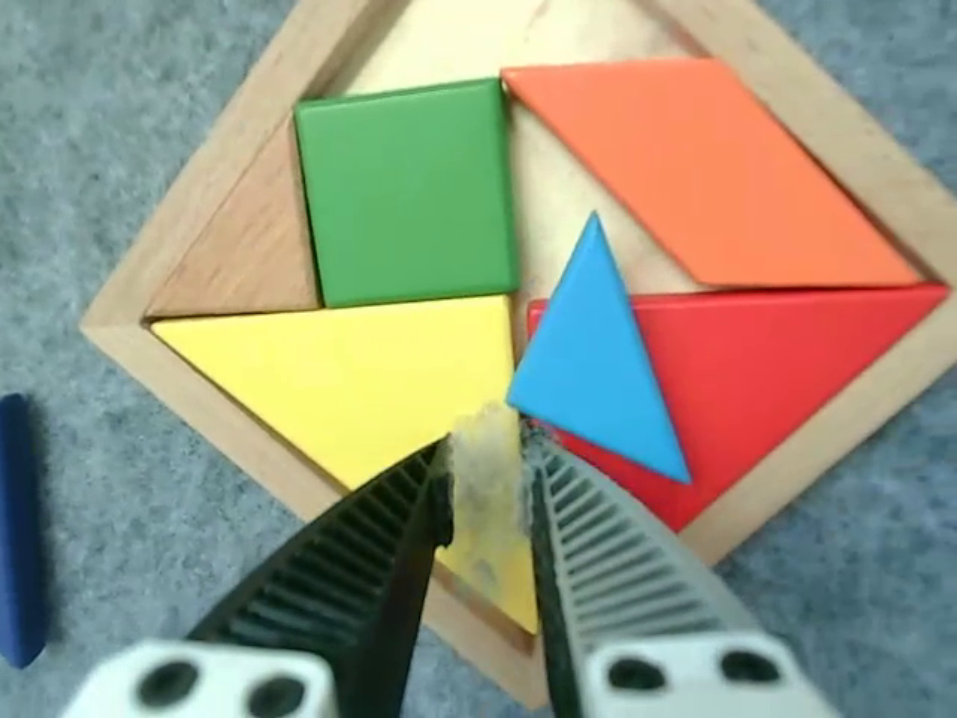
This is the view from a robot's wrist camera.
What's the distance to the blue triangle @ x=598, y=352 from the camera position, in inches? 4.4 inches
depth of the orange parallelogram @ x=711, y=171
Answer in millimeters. 110 millimeters
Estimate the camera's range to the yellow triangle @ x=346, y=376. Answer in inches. 5.0 inches
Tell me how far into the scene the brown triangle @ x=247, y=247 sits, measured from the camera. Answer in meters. 0.123 meters
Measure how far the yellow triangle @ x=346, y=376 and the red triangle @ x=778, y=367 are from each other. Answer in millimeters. 77 millimeters
